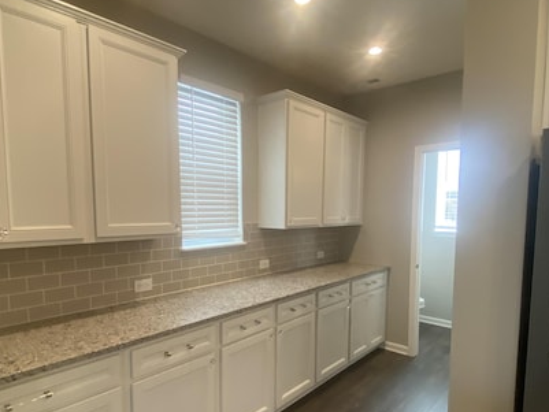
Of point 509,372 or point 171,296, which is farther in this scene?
point 171,296

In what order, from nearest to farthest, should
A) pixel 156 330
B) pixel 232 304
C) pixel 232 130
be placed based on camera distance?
pixel 156 330, pixel 232 304, pixel 232 130

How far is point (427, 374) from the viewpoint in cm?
326

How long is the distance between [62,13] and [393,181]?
125 inches

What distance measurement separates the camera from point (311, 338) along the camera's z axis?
9.18ft

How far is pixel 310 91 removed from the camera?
3.82m

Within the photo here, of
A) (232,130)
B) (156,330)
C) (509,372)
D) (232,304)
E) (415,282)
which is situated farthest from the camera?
(415,282)

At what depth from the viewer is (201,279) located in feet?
8.87

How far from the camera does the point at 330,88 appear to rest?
3987 mm

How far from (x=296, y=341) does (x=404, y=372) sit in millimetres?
1393

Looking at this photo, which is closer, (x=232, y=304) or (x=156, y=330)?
(x=156, y=330)

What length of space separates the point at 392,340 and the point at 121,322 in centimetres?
304

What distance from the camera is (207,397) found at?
197 centimetres

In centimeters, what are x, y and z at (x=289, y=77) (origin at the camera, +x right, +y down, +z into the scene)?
(15, -122, 357)

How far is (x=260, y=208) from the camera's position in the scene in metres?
3.21

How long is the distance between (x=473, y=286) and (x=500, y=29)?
3.47 ft

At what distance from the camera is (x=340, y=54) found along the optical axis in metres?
3.09

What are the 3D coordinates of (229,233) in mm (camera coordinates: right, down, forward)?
(-387, 251, 3002)

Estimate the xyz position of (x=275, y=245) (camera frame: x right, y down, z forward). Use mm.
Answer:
(14, 400, 3365)

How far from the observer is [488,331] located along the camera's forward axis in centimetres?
146

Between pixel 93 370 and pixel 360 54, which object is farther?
pixel 360 54

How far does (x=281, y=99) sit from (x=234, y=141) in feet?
1.72

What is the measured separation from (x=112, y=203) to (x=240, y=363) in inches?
49.3
